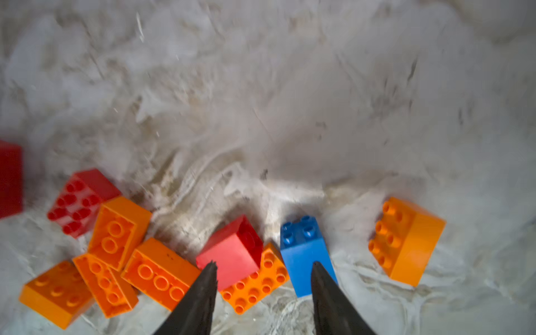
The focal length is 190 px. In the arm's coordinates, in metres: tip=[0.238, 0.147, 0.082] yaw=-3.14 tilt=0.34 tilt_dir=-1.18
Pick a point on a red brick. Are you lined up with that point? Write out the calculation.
Red brick: at (232, 252)
Going straight down, the gripper lands at: (272, 214)
Gap right in the picture ≈ -0.027 m
Gap up in the picture ≈ -0.017 m
Picture right, in the arm's axes = (cos(yaw), sin(yaw)) = (cos(-3.14), sin(-3.14)) = (-1.000, -0.002)
Picture up, in the arm's axes = (-sin(yaw), cos(yaw)) = (0.002, -1.000)
Move = gap right · picture right + gap up · picture up = -0.027 · (-1.000, -0.002) + (-0.017) · (0.002, -1.000) = (0.027, 0.017) m
Goal = tip + move = (0.238, 0.147) + (0.027, 0.017) = (0.265, 0.164) m
Length of the move = √(0.027² + 0.017²) = 0.032 m
Lined up (within 0.02 m)? 0.032 ≥ 0.02, so no
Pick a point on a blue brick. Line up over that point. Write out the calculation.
Blue brick: at (301, 249)
Going straight down, the gripper lands at: (272, 214)
Gap right in the picture ≈ 0.023 m
Gap up in the picture ≈ -0.011 m
Picture right, in the arm's axes = (cos(yaw), sin(yaw)) = (cos(-3.14), sin(-3.14)) = (-1.000, -0.002)
Picture up, in the arm's axes = (-sin(yaw), cos(yaw)) = (0.002, -1.000)
Move = gap right · picture right + gap up · picture up = 0.023 · (-1.000, -0.002) + (-0.011) · (0.002, -1.000) = (-0.023, 0.011) m
Goal = tip + move = (0.238, 0.147) + (-0.023, 0.011) = (0.215, 0.158) m
Length of the move = √((-0.023)² + 0.011²) = 0.025 m
Lined up to begin with (within 0.02 m)? 0.025 ≥ 0.02, so no
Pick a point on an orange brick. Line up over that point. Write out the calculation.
Orange brick: at (405, 241)
Going straight down, the gripper lands at: (272, 214)
Gap right in the picture ≈ 0.091 m
Gap up in the picture ≈ -0.001 m
Picture right, in the arm's axes = (cos(yaw), sin(yaw)) = (cos(-3.14), sin(-3.14)) = (-1.000, -0.002)
Picture up, in the arm's axes = (-sin(yaw), cos(yaw)) = (0.002, -1.000)
Move = gap right · picture right + gap up · picture up = 0.091 · (-1.000, -0.002) + (-0.001) · (0.002, -1.000) = (-0.091, 0.001) m
Goal = tip + move = (0.238, 0.147) + (-0.091, 0.001) = (0.147, 0.148) m
Length of the move = √((-0.091)² + 0.001²) = 0.091 m
Lined up to begin with (within 0.02 m)? 0.091 ≥ 0.02, so no
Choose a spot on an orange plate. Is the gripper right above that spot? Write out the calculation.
Orange plate: at (255, 287)
Going straight down, the gripper lands at: (272, 214)
Gap right in the picture ≈ -0.013 m
Gap up in the picture ≈ -0.060 m
Picture right, in the arm's axes = (cos(yaw), sin(yaw)) = (cos(-3.14), sin(-3.14)) = (-1.000, -0.002)
Picture up, in the arm's axes = (-sin(yaw), cos(yaw)) = (0.002, -1.000)
Move = gap right · picture right + gap up · picture up = -0.013 · (-1.000, -0.002) + (-0.060) · (0.002, -1.000) = (0.013, 0.060) m
Goal = tip + move = (0.238, 0.147) + (0.013, 0.060) = (0.251, 0.207) m
Length of the move = √(0.013² + 0.060²) = 0.061 m
Lined up (within 0.02 m)? 0.061 ≥ 0.02, so no
